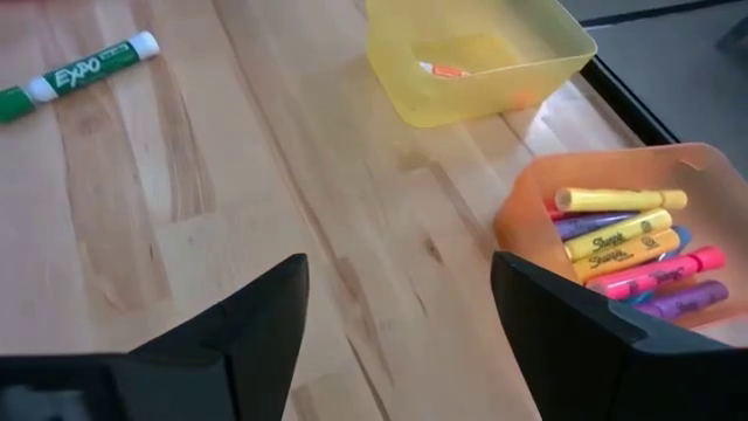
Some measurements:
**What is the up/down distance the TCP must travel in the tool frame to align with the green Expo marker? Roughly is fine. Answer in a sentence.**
Move 2in up.

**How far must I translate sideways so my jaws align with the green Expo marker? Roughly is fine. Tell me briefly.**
9in to the left, approximately.

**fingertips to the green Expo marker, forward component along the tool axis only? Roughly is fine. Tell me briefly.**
Looks like 8in.

